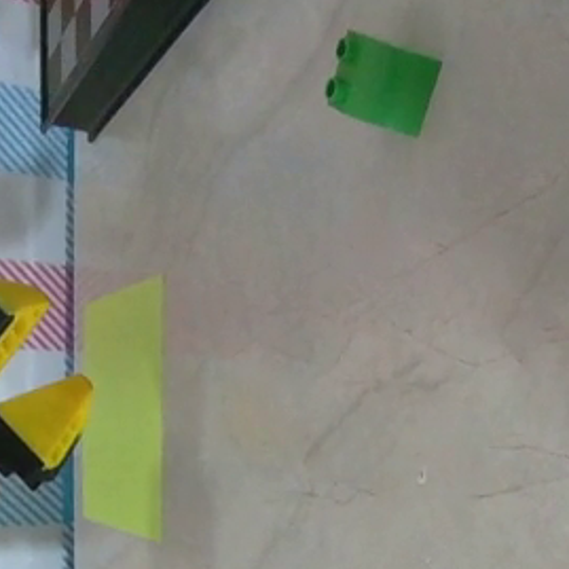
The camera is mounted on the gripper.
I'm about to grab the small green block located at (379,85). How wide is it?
About 0.04 m
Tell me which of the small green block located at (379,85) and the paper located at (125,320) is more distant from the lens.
The paper
